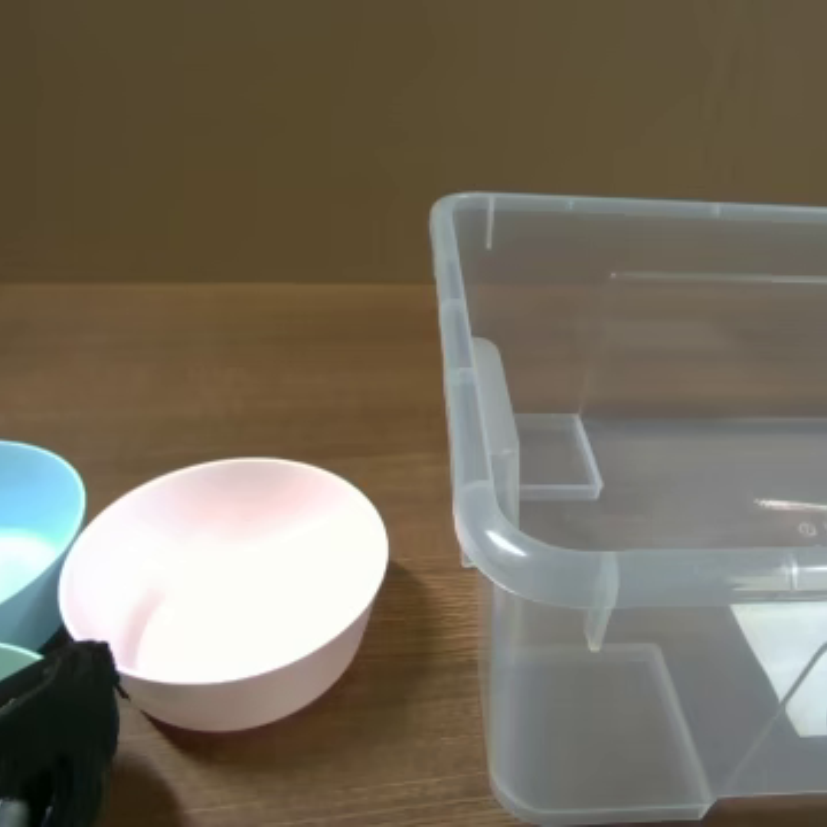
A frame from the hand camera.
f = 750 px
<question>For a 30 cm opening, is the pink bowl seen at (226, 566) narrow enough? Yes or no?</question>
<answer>Yes.</answer>
